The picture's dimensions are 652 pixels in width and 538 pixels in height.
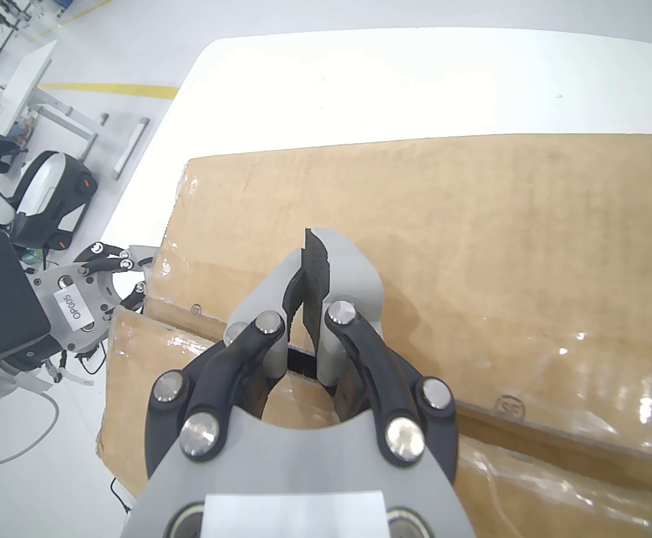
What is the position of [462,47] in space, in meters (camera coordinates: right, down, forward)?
(0.164, -0.264, 0.299)

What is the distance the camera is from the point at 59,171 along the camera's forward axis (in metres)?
1.503

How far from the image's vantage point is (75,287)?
0.212 m

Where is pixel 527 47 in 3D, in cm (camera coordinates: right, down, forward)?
(22.2, -24.1, 26.8)

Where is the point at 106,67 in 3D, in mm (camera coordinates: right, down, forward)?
(-2051, -1873, 2154)

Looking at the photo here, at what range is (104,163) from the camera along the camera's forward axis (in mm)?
1747

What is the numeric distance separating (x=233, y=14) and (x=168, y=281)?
2167mm

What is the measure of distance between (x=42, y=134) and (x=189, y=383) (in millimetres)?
4029

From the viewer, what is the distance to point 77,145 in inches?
78.08

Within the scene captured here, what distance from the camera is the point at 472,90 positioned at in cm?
28.6

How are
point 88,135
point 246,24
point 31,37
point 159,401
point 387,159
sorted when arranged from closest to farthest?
point 159,401 < point 387,159 < point 246,24 < point 88,135 < point 31,37

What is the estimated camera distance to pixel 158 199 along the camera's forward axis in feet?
1.572

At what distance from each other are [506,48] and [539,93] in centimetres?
7.2

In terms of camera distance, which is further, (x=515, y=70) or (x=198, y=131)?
(x=198, y=131)

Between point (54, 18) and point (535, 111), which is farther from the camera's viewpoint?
point (54, 18)

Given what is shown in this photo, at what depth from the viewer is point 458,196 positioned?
0.129m

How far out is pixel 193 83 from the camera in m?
0.512

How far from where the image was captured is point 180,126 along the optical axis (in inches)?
19.62

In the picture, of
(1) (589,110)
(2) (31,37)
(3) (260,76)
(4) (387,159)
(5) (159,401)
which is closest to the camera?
(5) (159,401)

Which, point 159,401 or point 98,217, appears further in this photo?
point 98,217

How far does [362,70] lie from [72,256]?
219.2 centimetres

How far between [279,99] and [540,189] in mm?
403

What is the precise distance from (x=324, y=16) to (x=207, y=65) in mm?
1130
